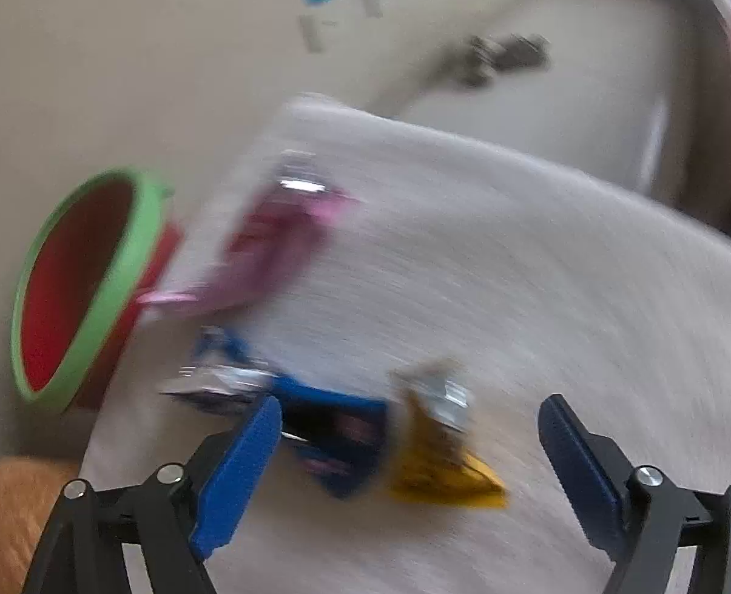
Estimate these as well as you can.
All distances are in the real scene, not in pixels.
Input: How far do you reckon pixel (313, 83) is from pixel (401, 360)? Reply in plain English.
Output: The distance is about 64.5 centimeters.
Input: How far off is pixel (114, 157) from whoever took this picture? Reply in plain English.
Output: Roughly 41.5 centimeters.
Input: How far from the camera would you say pixel (429, 444) is? Reply in plain English.
Output: 13.9 centimeters from the camera.
Input: What's the camera's distance to pixel (320, 583)? Reply in plain English.
Output: It's roughly 14.9 centimeters from the lens.
Input: How far is pixel (672, 99) from me, looking through this camera? Reply in plain English.
Output: That's 70.9 centimeters.
Input: distance pixel (672, 99) and pixel (456, 62)
Reply in plain English.
Output: Around 68.8 centimeters, point to point.
Input: Guess how far pixel (456, 62) is from the lens. Reply in plain English.
Output: The depth is 93.6 centimeters.
Input: Is pixel (313, 83) farther from the camera than pixel (401, 360)?
Output: Yes.
